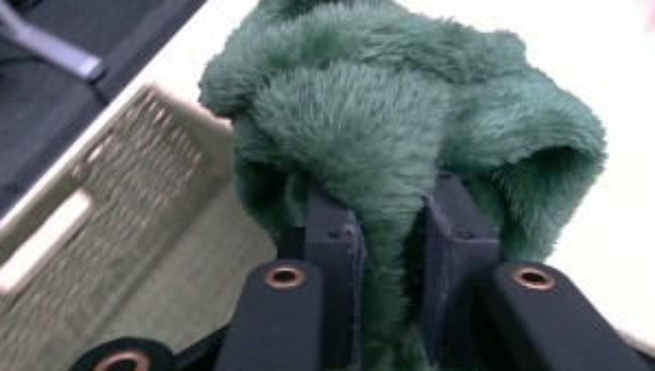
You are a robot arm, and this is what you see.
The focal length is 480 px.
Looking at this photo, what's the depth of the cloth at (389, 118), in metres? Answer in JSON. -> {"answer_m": 0.089}
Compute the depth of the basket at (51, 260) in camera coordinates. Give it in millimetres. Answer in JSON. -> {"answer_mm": 349}
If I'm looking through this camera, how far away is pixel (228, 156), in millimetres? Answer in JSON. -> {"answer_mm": 386}
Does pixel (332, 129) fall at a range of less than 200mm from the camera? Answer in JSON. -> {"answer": true}
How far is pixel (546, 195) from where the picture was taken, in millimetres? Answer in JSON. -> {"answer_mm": 111}
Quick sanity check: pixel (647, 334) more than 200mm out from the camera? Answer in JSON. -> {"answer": true}
